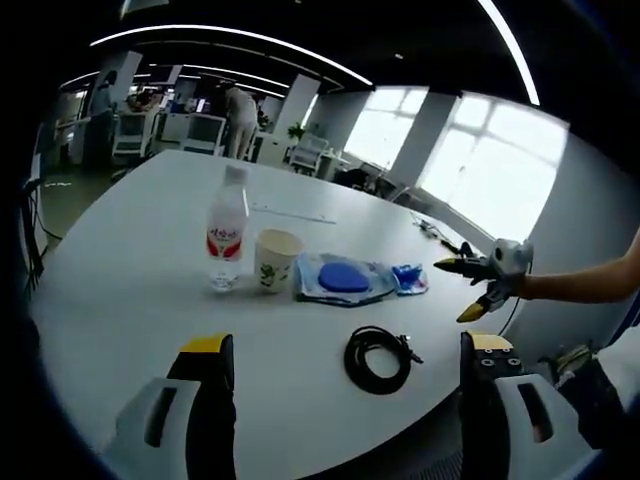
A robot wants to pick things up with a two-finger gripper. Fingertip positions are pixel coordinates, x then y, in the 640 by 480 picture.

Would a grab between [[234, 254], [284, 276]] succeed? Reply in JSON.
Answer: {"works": false, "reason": "slips"}

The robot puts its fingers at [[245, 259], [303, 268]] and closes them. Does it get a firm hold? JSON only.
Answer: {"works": false, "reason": "blocked"}

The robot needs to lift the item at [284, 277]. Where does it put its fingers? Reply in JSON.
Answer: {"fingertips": [[252, 247], [300, 266]]}

